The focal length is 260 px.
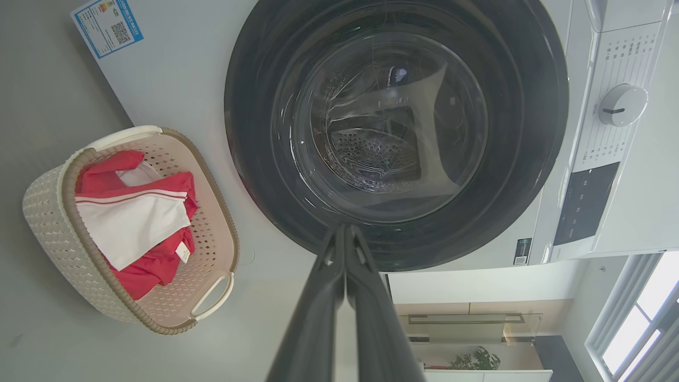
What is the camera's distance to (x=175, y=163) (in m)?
0.407

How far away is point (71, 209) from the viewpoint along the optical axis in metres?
0.231

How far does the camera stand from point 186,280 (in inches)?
16.17

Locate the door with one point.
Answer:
(254,159)
